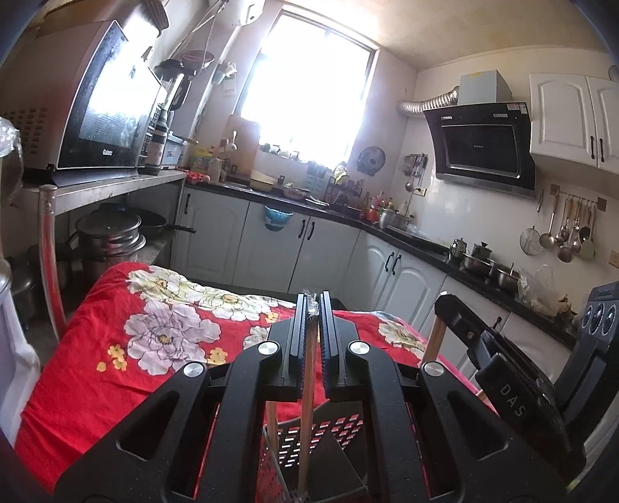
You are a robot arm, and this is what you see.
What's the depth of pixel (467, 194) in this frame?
1.45 metres.
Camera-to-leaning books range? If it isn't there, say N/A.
N/A
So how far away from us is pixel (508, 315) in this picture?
0.66 metres.
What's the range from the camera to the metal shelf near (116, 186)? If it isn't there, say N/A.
0.38 metres.
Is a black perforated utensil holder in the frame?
Yes.
